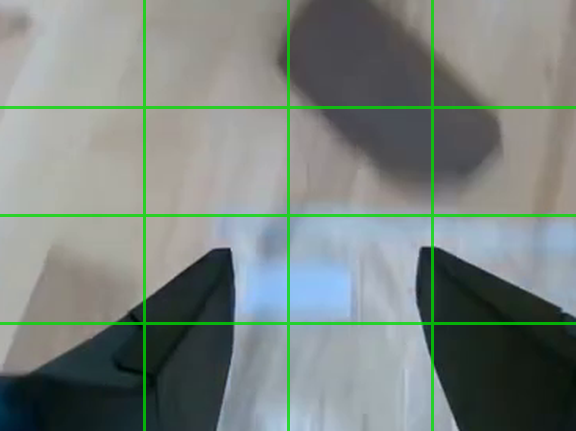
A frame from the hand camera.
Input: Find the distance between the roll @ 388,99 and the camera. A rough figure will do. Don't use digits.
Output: Twenty-six centimetres
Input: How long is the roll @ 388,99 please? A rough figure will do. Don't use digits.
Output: Twelve centimetres
